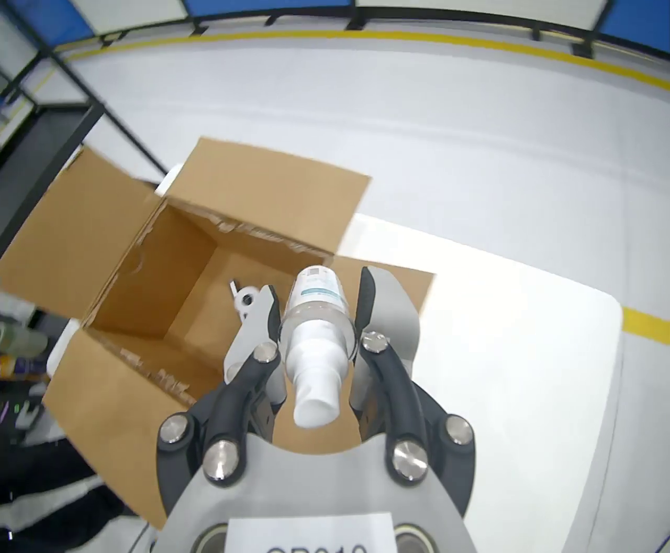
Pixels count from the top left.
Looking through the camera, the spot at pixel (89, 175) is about 0.323 metres away.
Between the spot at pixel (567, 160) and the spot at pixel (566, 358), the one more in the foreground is the spot at pixel (566, 358).
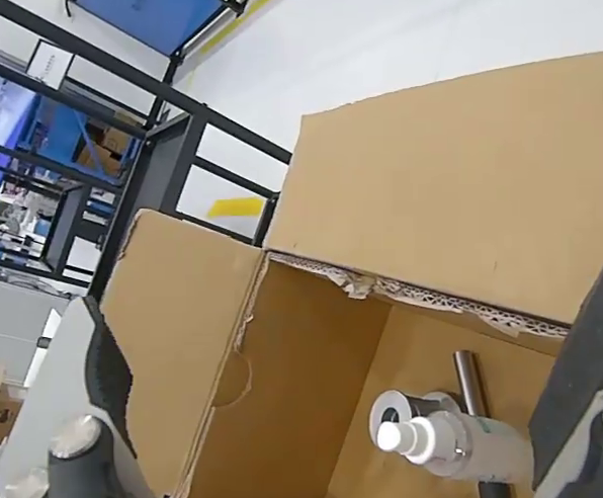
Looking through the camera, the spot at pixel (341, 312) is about 0.463 metres away.
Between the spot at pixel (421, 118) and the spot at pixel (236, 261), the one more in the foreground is the spot at pixel (421, 118).
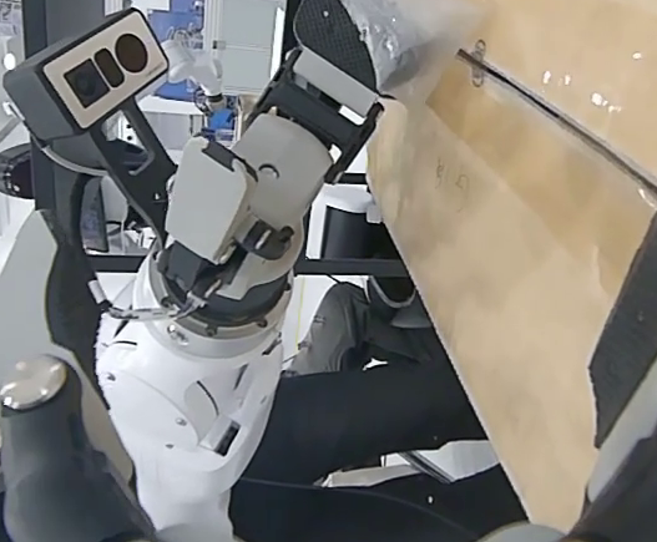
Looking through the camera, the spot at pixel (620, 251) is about 0.134 metres away.
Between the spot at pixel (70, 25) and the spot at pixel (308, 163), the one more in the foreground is the spot at pixel (308, 163).
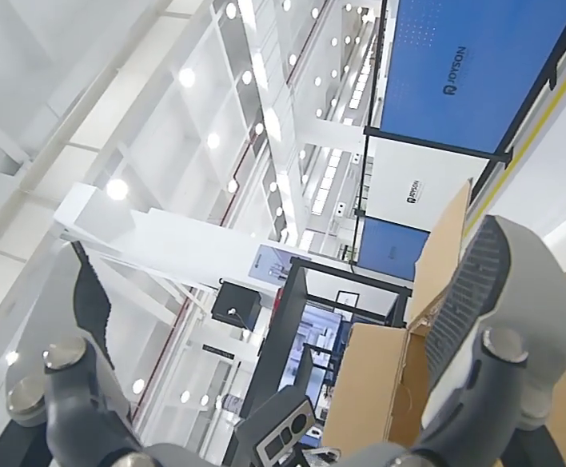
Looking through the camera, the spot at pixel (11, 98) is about 3.635 metres away.
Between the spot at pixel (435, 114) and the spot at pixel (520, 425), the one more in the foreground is the spot at pixel (520, 425).
